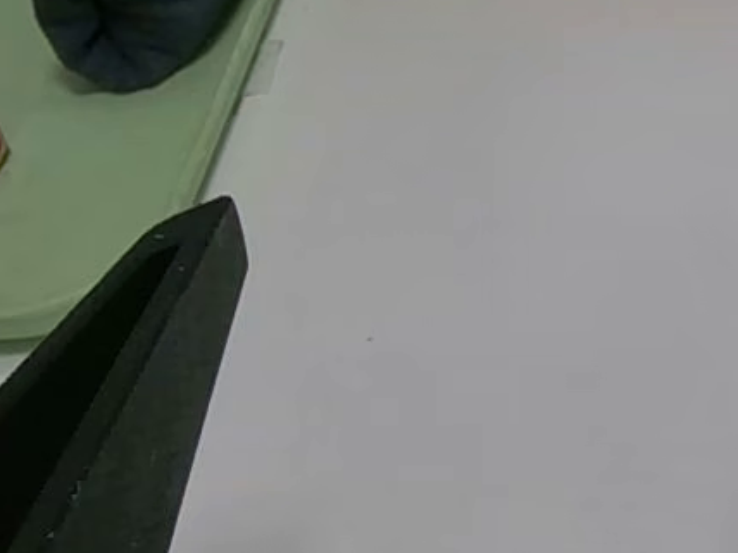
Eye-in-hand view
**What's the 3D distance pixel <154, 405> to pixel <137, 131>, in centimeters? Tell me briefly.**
Taking depth into account, pixel <154, 405> and pixel <137, 131> are 23.1 centimeters apart.

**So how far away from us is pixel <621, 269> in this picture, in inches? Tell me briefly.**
The camera sees pixel <621, 269> at a depth of 10.2 inches.

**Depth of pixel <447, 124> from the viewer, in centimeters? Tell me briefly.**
The camera is separated from pixel <447, 124> by 30.8 centimeters.

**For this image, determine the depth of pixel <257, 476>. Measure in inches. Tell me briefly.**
Seen from the camera, pixel <257, 476> lies at a depth of 9.2 inches.

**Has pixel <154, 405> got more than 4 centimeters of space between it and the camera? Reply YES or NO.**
YES

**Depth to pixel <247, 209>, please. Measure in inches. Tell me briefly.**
The distance between the lens and pixel <247, 209> is 11.8 inches.

